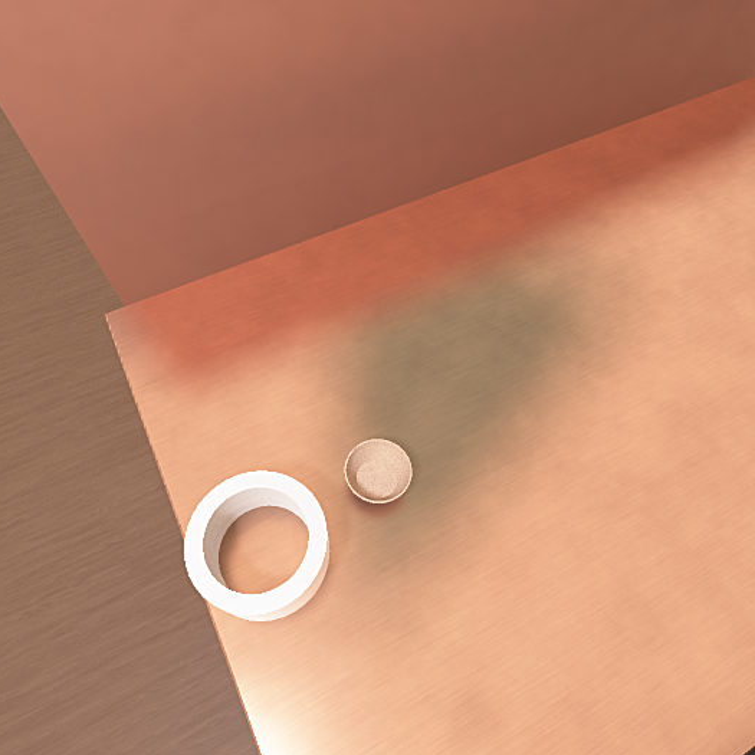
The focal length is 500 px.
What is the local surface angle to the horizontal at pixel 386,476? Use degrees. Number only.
0
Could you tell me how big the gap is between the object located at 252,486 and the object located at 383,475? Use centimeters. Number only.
3.1
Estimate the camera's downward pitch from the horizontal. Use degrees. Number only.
59
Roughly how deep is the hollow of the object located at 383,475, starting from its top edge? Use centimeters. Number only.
2.0
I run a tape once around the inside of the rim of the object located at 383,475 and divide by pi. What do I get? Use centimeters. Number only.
5.3
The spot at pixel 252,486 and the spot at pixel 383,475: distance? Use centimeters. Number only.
11.5
